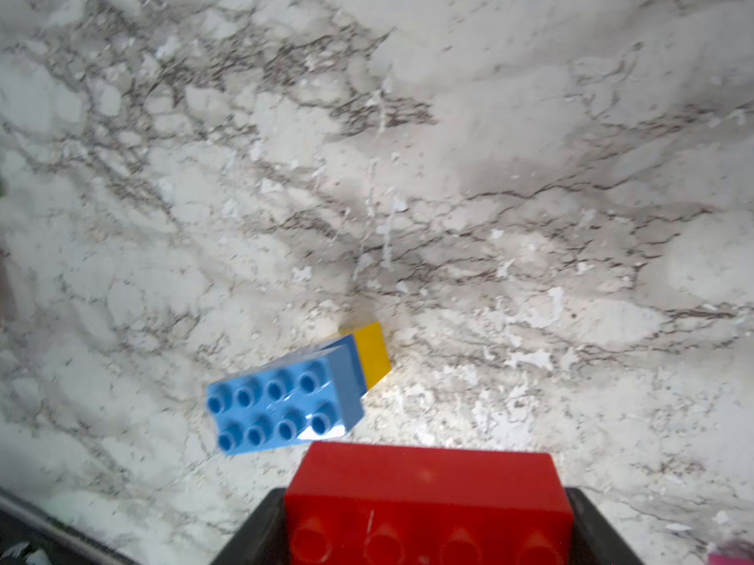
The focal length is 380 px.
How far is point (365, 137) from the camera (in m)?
0.237
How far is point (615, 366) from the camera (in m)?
0.212
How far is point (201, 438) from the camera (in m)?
0.301
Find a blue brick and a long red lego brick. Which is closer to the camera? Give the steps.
Blue brick: at (285, 403), depth ≈ 15.9 cm
Long red lego brick: at (425, 531), depth ≈ 8.7 cm
Comparison: 8.7 < 15.9
Closer to the camera: long red lego brick
